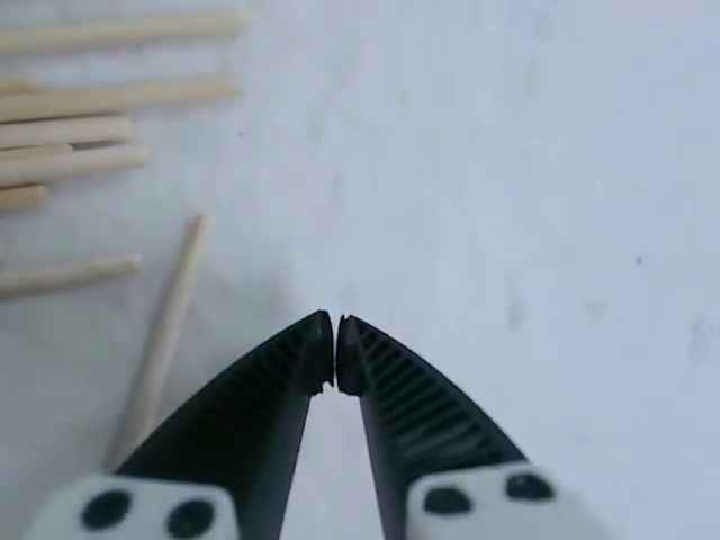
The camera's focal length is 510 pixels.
What's the camera's distance to the spot at (560, 189) (centimetres)? A rough figure will do.
Answer: 19
What depth would a depth sensor at the camera report for the spot at (515, 206) (centimetres)? A rough figure will do.
Answer: 18
am i right that the spot at (209, 120) is further from camera than the spot at (577, 411)
Answer: no
Which is nearer in depth, the spot at (492, 465) or the spot at (498, 232)?
Answer: spot at (492, 465)
what's the real distance the spot at (577, 411) to the spot at (515, 206)
Use centimetres. A rough figure will do.
Answer: 8
Estimate how far from the lens the spot at (48, 384) is. Use centimetres. A rough figure will do.
Answer: 13
Please give distance of the spot at (492, 465) from the spot at (560, 189). Use centimetres. A rough figure will do.
Answer: 13
